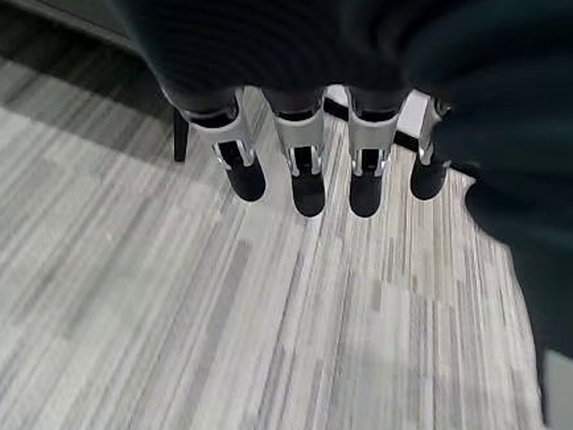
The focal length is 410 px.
point <555, 338> distance from viewpoint: 5.9cm
greater camera distance (point <359, 273>, point <186, 89>): Point <359, 273>
estimated depth of point <52, 42>: 103.4cm
measured distance point <514, 380> to point <23, 56>: 124.9cm
d(point <555, 338>, point <186, 89>): 9.0cm
distance from camera to point <40, 209>: 78.2cm
farther target (point <23, 56>, point <514, 380>): Point <23, 56>
